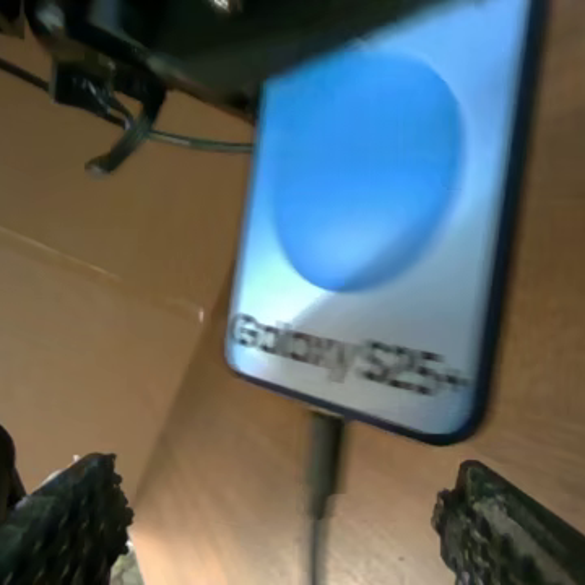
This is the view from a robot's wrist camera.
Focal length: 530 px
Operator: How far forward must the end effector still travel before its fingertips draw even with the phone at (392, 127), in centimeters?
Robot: About 5.7 centimeters.
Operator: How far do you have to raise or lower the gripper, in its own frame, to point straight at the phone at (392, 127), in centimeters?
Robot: Shift 5.5 centimeters up.
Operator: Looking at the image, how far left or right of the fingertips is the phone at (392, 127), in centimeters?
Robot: It's 2.4 centimeters right.
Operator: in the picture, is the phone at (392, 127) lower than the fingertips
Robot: No.
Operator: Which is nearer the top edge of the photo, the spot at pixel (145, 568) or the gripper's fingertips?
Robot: The gripper's fingertips are closer to the top edge than the spot at pixel (145, 568).
